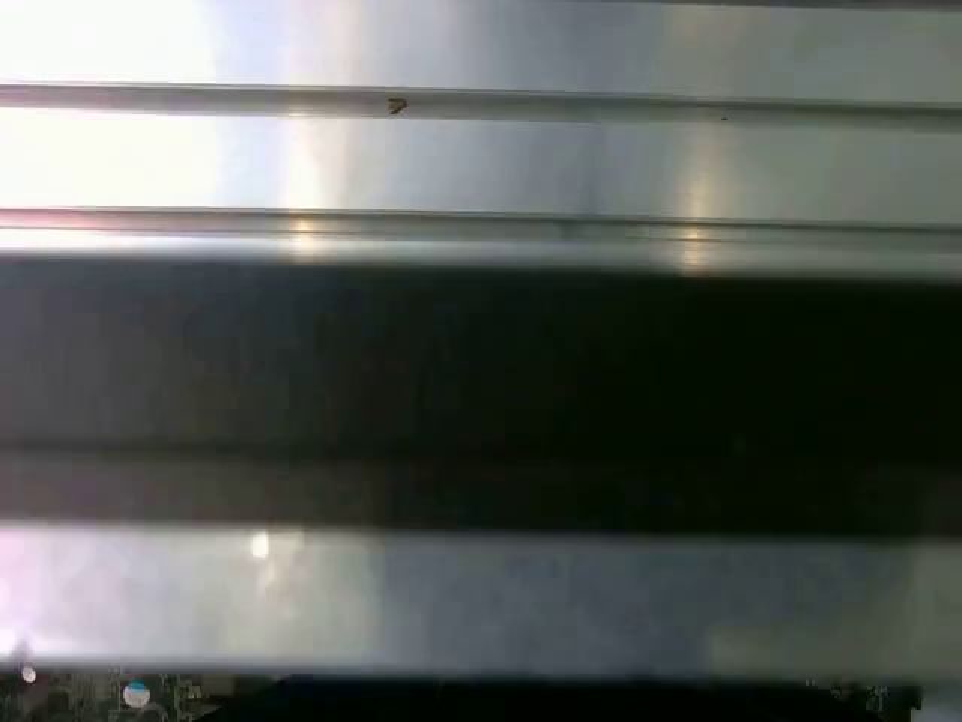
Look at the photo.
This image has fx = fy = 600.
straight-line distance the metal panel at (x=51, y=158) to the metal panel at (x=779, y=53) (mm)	245
